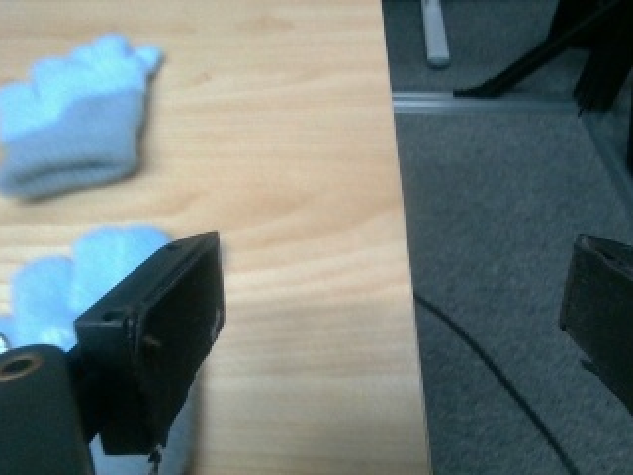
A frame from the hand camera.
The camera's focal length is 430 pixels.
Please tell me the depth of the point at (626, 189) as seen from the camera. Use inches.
approx. 38.1 in
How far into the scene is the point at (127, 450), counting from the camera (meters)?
approx. 0.069 m
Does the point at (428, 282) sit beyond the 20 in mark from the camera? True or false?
true
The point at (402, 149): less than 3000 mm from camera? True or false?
true
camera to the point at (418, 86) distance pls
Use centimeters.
approx. 124.9 cm
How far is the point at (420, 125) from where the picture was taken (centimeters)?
approx. 114.4 cm
